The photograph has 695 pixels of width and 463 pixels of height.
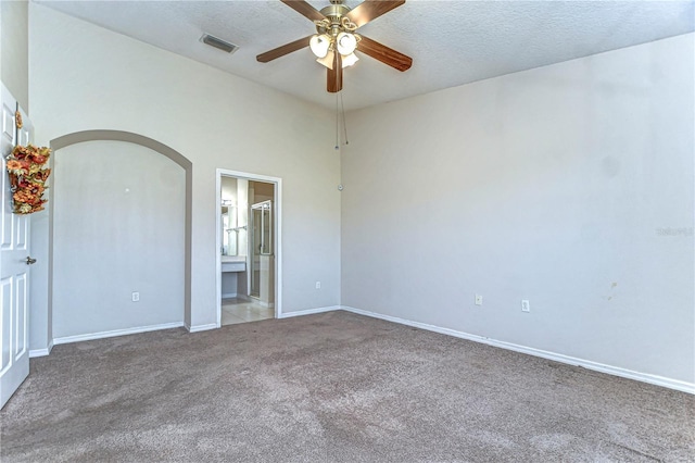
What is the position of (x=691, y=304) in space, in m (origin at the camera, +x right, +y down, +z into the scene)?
(2.80, 0.60, 2.84)

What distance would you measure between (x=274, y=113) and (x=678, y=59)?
14.5ft

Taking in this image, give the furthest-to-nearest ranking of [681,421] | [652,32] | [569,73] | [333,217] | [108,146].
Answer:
[333,217] → [108,146] → [569,73] → [652,32] → [681,421]

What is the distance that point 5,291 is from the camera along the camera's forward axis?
2393 mm

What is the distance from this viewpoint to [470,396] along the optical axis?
2617 mm

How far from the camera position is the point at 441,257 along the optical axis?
4.46 metres

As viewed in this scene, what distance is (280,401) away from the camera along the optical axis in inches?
97.9

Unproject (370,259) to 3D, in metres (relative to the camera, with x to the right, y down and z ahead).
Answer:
(0.36, 0.43, 5.35)

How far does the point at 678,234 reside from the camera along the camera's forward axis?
2898mm

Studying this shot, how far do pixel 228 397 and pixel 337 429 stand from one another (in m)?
0.90

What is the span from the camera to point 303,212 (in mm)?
5438

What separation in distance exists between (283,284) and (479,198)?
2.97 metres

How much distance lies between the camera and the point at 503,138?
3916 mm

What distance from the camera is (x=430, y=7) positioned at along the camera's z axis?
9.55 feet

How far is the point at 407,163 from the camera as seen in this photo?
4.87m

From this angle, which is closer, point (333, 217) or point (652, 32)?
point (652, 32)

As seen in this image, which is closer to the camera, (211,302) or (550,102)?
(550,102)

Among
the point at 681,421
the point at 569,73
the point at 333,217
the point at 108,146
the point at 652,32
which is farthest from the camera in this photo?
the point at 333,217

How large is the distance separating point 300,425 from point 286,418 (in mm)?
124

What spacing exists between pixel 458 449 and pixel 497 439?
0.28 m

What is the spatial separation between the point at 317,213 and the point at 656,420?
442 cm

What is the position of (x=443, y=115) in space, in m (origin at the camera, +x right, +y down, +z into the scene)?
(1.23, -1.48, 4.45)

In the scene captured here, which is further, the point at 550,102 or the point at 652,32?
the point at 550,102
